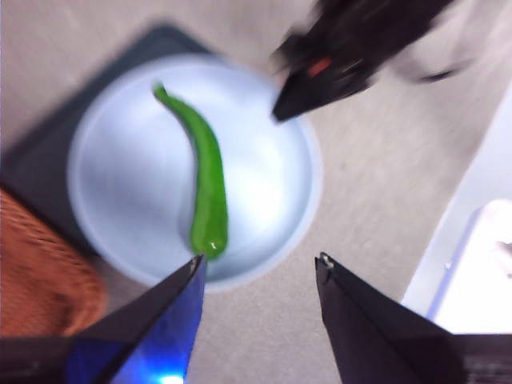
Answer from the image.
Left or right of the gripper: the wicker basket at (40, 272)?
left

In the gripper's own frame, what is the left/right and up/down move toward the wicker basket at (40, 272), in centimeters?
20.2 to the left, 11.3 down

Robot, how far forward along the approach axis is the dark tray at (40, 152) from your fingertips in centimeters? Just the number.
26.2

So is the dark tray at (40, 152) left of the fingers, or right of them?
left

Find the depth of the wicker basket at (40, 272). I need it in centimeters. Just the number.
33.3

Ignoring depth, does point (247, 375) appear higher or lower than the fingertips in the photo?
lower

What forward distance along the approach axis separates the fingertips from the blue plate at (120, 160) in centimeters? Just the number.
23.8

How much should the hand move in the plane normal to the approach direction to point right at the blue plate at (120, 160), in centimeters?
14.2 to the left, 2.6 down

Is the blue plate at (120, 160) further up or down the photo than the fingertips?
up

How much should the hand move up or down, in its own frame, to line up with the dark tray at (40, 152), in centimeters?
2.4 down

